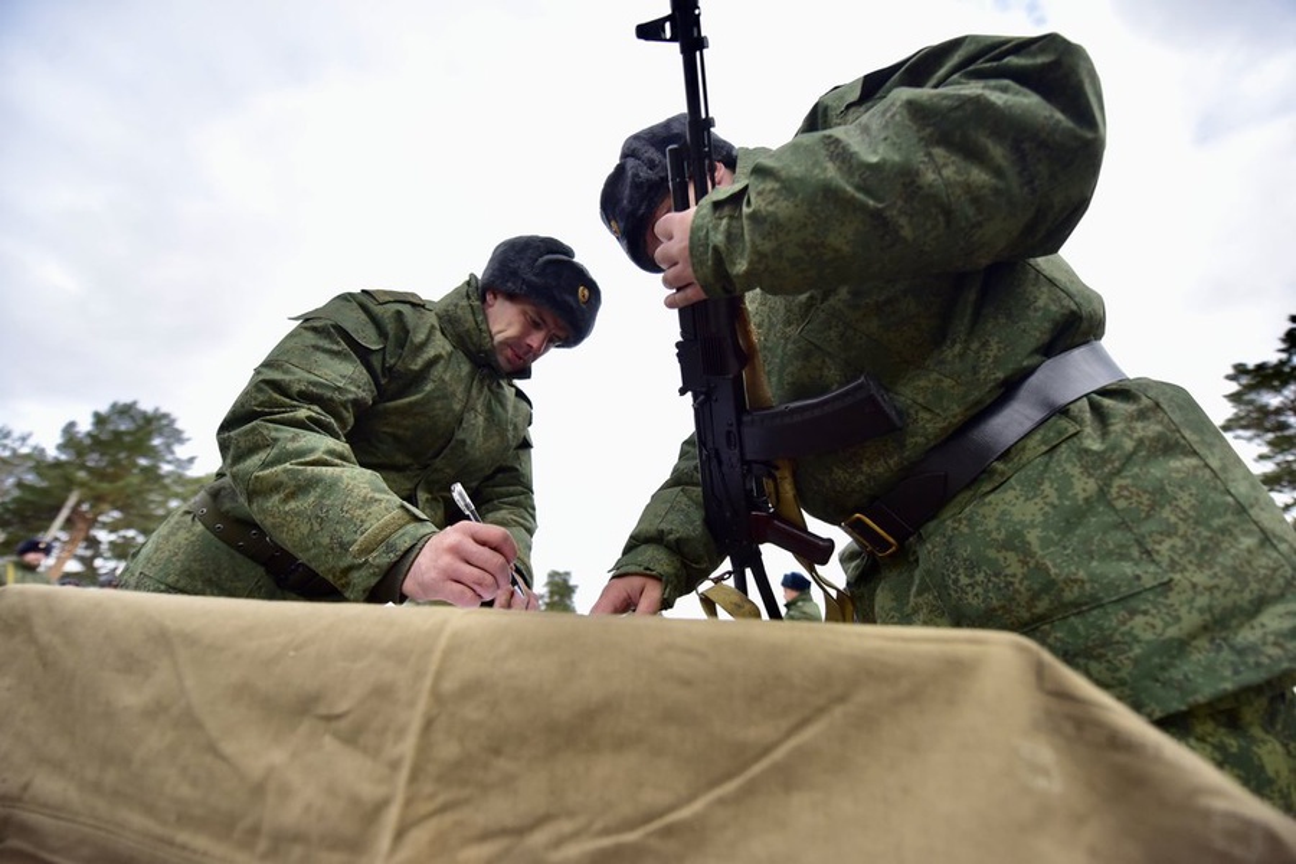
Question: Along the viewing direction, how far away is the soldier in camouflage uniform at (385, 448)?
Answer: 142.9 cm.

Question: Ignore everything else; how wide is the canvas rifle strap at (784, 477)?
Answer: 3.5 cm.

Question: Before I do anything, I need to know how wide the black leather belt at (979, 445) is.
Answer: 4.8 cm.

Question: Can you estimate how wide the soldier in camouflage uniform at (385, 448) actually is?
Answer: 59.4 cm.

